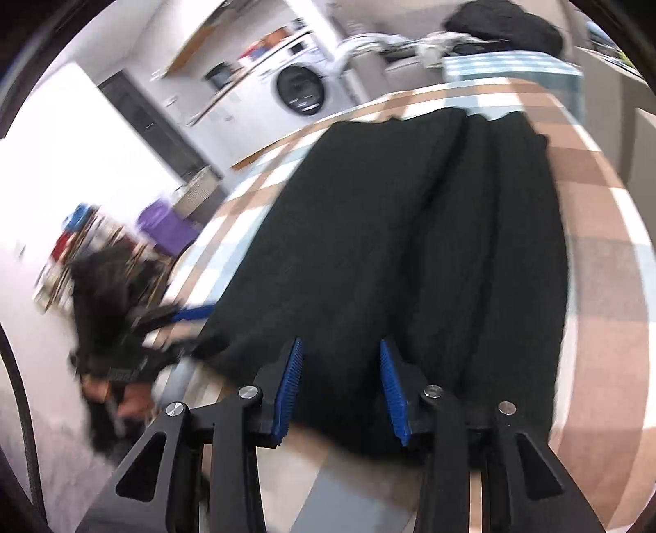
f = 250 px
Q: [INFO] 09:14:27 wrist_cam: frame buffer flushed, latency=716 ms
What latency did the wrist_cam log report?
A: 716 ms
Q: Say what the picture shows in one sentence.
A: A fisheye view from a gripper shows a dark garment lying on a table with a checked cover, with a second gripper at the left and a washing machine in the background.
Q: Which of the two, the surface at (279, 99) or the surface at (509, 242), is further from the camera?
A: surface at (279, 99)
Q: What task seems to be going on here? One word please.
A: Folding
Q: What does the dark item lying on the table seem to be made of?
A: Soft fabric
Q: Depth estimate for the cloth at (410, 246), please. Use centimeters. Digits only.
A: 16.2
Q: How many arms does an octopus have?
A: Eight arms
